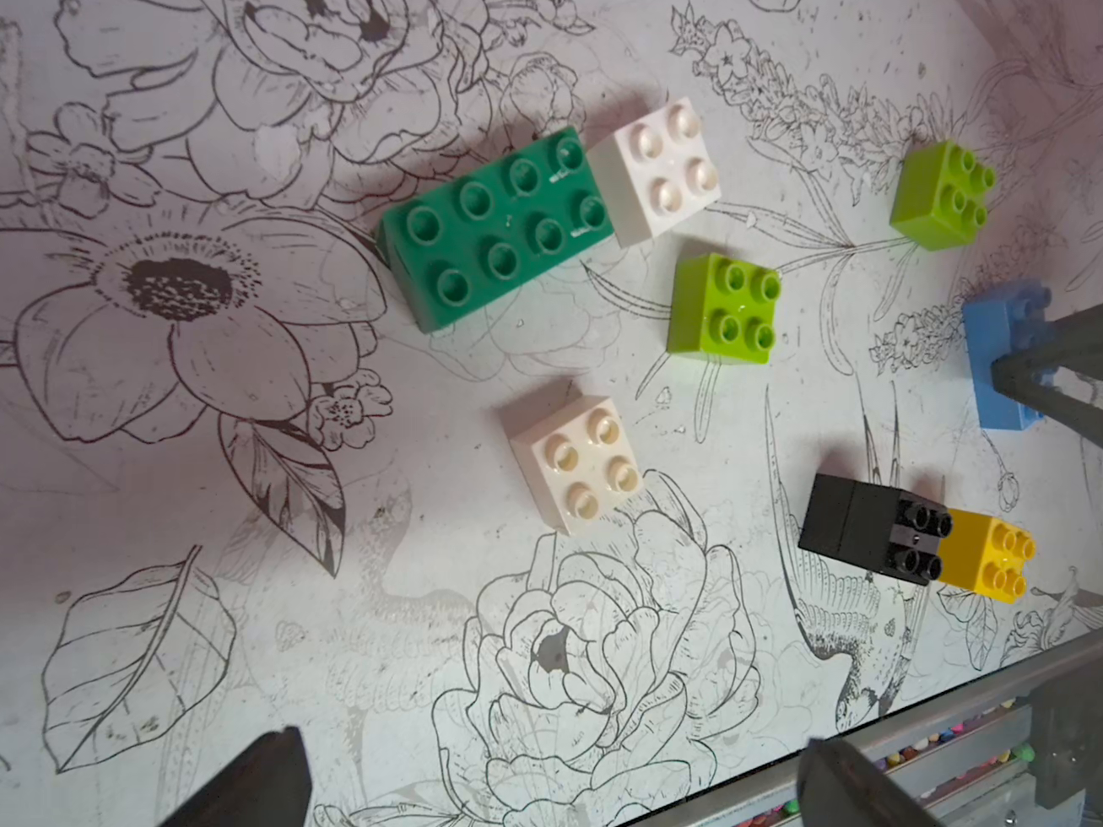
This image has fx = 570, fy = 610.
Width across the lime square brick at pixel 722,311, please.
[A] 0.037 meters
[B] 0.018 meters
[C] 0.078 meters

[A] 0.037 meters

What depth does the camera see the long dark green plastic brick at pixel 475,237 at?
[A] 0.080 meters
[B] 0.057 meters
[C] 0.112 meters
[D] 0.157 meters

[D] 0.157 meters

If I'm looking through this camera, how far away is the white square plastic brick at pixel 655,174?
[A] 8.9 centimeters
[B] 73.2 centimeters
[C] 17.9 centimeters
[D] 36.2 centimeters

[C] 17.9 centimeters

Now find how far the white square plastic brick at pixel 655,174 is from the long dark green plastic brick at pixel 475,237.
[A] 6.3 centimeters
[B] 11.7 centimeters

[A] 6.3 centimeters

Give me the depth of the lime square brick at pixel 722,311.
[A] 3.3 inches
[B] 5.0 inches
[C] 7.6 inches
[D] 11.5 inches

[C] 7.6 inches

